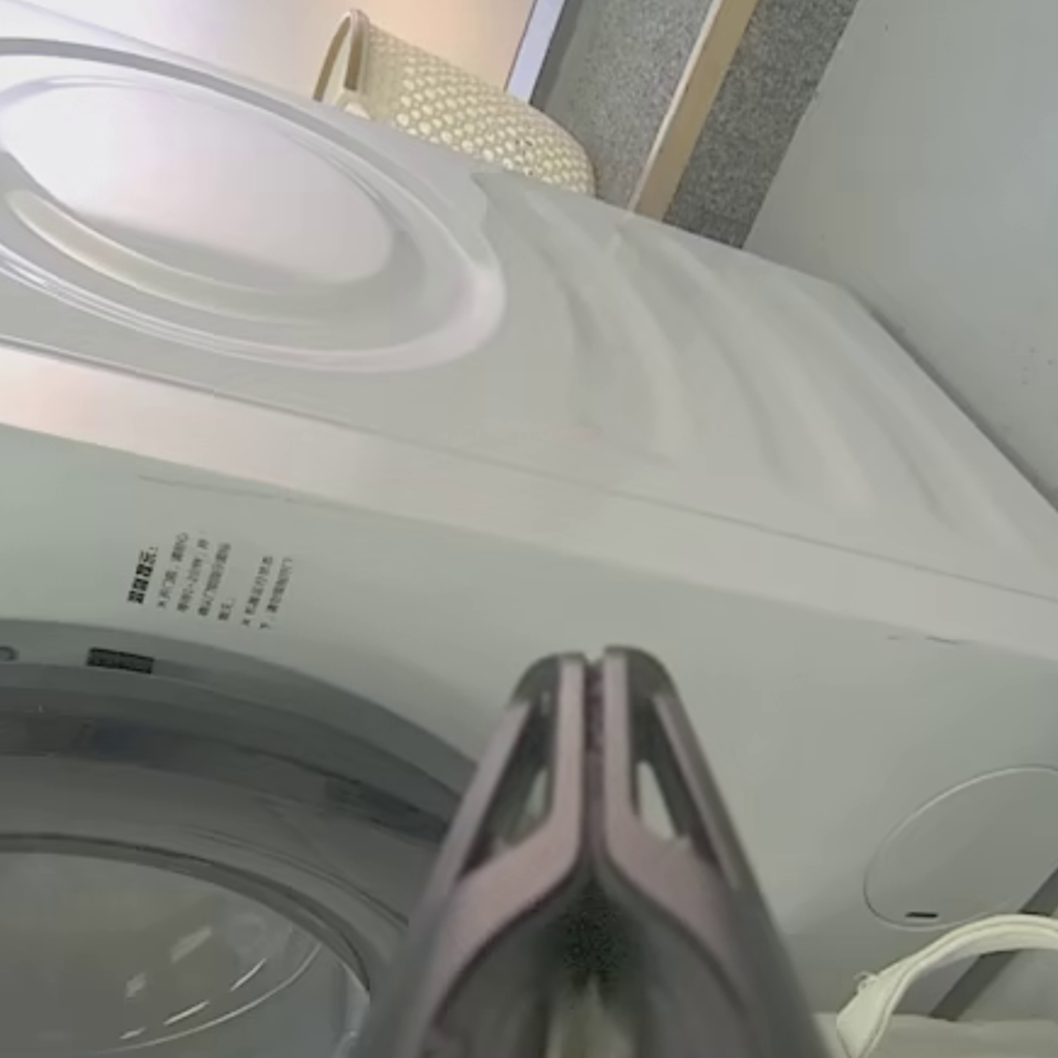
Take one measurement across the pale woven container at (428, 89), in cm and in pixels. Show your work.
Actual span ≈ 24.1 cm
Edges: (327, 51), (582, 147)
Span in the image = √((582 - 327)² + (147 - 51)²) = 272 px
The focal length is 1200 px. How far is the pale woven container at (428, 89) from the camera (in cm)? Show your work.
Distance = focal length × actual span / span in the image = 1200 × 24.1 / 272 = 106.3 cm
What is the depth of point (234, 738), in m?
0.394
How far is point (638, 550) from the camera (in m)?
0.442
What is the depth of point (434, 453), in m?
0.433
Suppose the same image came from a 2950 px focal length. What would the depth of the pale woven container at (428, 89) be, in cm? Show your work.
Distance = focal length × actual span / span in the image = 2950 × 24.1 / 272 = 261.4 cm
